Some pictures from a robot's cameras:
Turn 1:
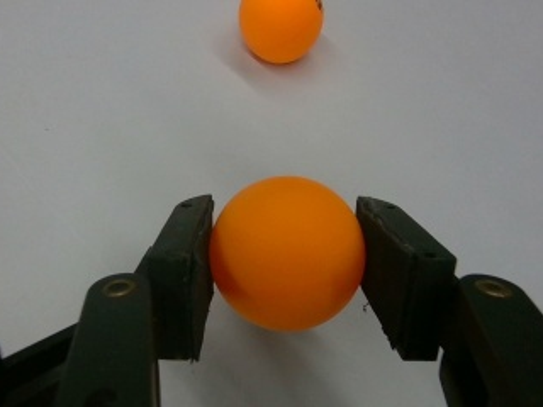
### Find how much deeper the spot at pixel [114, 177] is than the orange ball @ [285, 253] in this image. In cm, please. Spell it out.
seven centimetres

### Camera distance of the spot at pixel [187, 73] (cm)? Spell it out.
seventeen centimetres

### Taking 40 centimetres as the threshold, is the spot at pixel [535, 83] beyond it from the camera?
no

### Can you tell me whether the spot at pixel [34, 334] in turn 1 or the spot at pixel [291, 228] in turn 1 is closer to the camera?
the spot at pixel [291, 228] in turn 1

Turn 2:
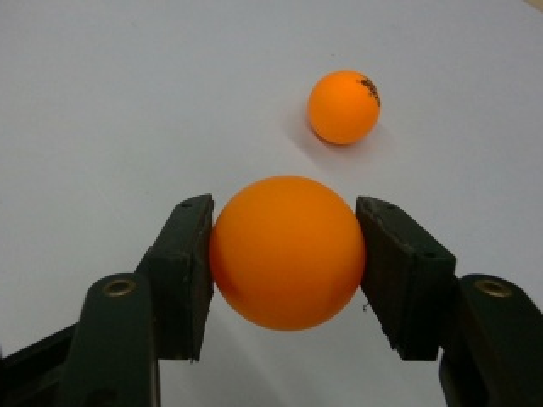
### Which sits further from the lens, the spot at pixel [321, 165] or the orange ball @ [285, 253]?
the spot at pixel [321, 165]

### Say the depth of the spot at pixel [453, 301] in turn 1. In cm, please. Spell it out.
seven centimetres

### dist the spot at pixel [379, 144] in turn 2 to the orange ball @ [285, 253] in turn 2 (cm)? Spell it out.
sixteen centimetres

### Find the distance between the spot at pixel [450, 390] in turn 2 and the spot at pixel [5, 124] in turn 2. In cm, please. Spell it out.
twenty-two centimetres

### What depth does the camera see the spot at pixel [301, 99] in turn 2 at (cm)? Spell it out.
twenty-three centimetres

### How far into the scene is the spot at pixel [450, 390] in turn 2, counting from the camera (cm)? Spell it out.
seven centimetres

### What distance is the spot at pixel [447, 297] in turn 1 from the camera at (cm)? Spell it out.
seven centimetres

